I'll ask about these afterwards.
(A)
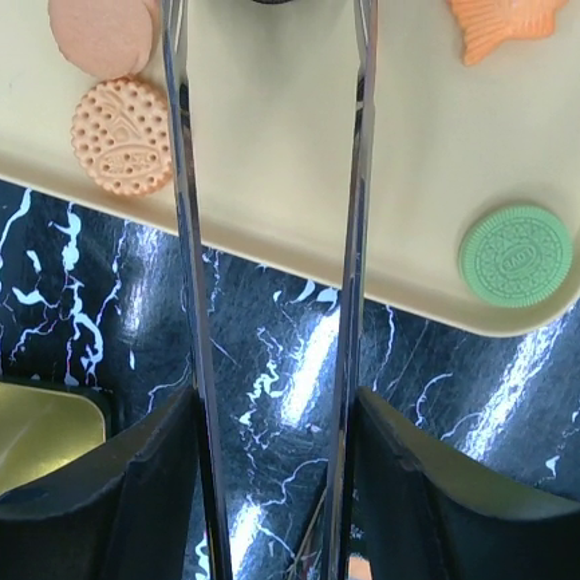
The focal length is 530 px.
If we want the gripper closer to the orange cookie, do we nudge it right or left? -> left
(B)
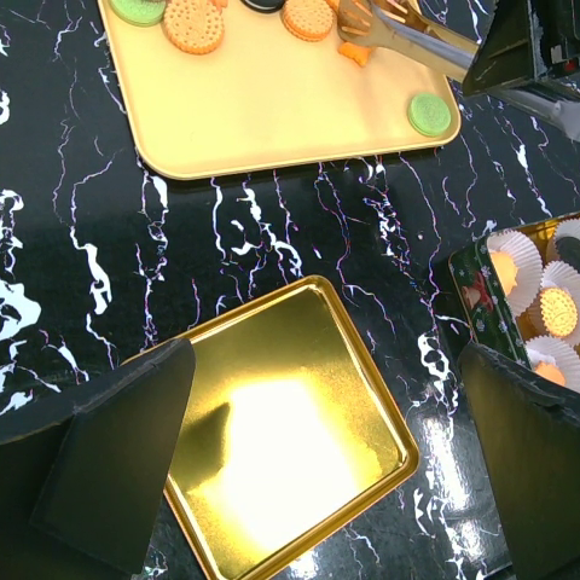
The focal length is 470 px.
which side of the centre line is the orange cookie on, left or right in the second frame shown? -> left
